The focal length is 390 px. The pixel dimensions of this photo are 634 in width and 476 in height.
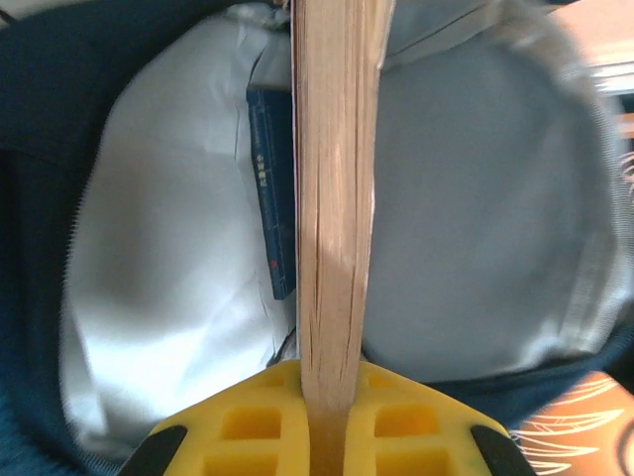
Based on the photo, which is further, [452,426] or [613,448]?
[613,448]

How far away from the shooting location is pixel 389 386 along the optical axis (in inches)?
3.07

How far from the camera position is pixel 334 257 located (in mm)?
67

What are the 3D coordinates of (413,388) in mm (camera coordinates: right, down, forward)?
(19, 29, 77)

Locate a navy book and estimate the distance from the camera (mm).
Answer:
(335, 198), 65 mm

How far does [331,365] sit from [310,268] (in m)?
0.02

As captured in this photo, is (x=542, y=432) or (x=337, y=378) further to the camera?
(x=542, y=432)

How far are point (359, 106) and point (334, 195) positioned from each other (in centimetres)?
1.5

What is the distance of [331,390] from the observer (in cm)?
6.9

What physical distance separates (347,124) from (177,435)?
5.6cm

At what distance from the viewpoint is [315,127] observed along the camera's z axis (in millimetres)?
62

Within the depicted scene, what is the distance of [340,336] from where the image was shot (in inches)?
2.74

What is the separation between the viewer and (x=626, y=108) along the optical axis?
65.0cm

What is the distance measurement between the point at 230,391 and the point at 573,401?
2.414ft

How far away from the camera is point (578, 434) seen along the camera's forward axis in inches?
24.03

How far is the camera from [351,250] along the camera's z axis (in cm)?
6.7

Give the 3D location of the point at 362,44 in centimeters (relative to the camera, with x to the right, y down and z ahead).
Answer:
(0.7, -3.1, 6.1)

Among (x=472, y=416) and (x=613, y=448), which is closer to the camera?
(x=472, y=416)
